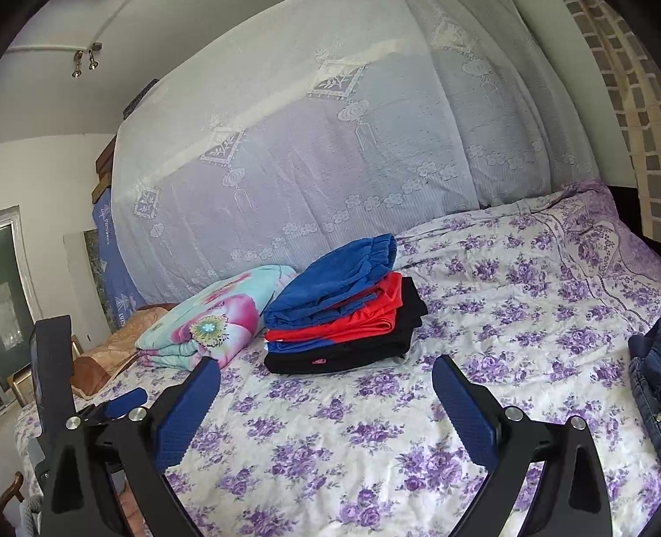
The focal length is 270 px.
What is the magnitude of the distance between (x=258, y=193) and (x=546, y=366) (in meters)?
0.855

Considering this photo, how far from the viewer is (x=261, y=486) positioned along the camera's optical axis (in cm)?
21.7

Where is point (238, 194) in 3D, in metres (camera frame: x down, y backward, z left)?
(-0.253, -0.838, 0.310)

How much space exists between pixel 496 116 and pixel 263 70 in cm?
75.4

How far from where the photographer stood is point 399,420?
0.890 ft

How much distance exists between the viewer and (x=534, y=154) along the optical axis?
509 millimetres

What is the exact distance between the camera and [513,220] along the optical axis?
52.6 centimetres

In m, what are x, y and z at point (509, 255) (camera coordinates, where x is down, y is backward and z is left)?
(-0.032, -0.468, -0.378)

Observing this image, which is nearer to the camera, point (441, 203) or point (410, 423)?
point (410, 423)

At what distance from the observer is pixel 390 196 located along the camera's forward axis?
67.3 centimetres

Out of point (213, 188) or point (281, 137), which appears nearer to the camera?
point (281, 137)

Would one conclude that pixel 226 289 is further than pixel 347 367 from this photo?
Yes

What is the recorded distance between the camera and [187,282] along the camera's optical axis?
101.7 centimetres

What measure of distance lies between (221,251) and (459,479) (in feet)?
3.111

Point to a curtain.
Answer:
(627,98)

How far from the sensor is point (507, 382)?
256mm

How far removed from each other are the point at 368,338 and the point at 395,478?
8.82 inches

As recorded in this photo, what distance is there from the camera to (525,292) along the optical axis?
0.416 meters
